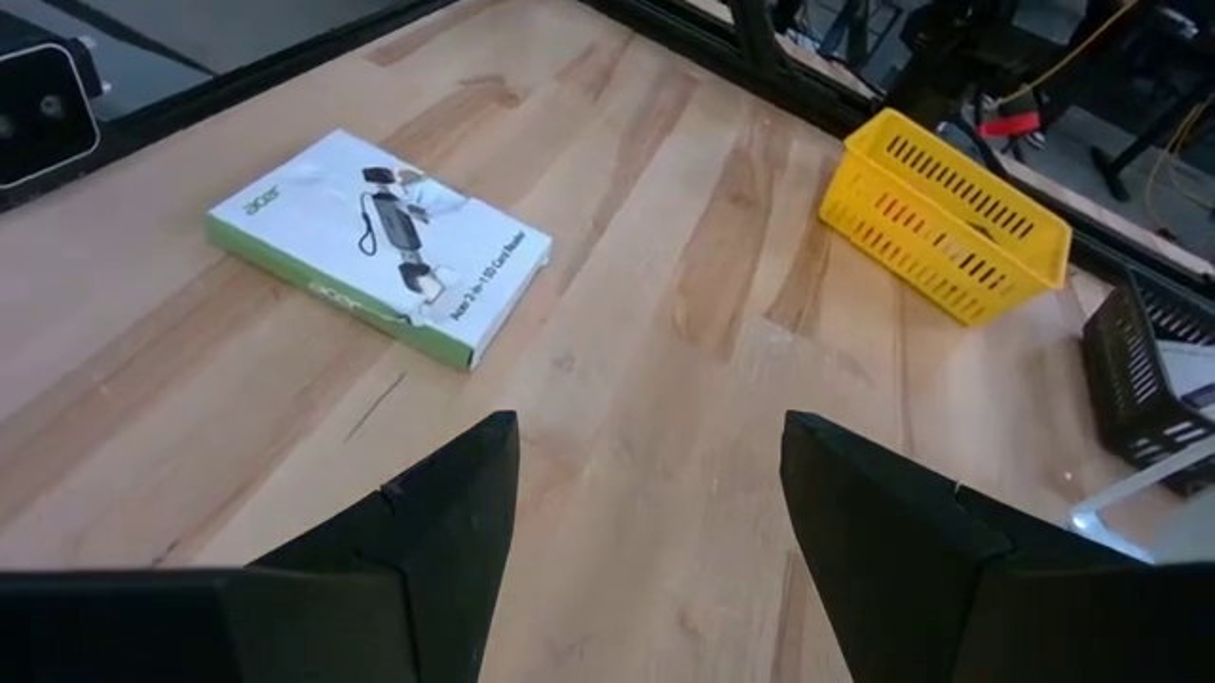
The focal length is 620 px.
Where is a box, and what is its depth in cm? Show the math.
Pixel: (399, 247)
Edge pixels: (262, 177), (511, 307)
Size in the image = √((511 − 262)² + (307 − 177)²) = 281 px
Actual size ≈ 11.4 cm
Distance = focal length × actual size ÷ size in the image = 620 × 11.4 ÷ 281 = 25.2 cm
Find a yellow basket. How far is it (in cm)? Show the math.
Pixel: (921, 207)
Edge pixels: (843, 158), (1042, 291)
Size in the image = √((1042 − 843)² + (291 − 158)²) = 239 px
Actual size ≈ 13.9 cm
Distance = focal length × actual size ÷ size in the image = 620 × 13.9 ÷ 239 = 36.1 cm
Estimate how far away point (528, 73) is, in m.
0.415
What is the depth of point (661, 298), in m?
0.312
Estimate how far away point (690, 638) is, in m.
0.206
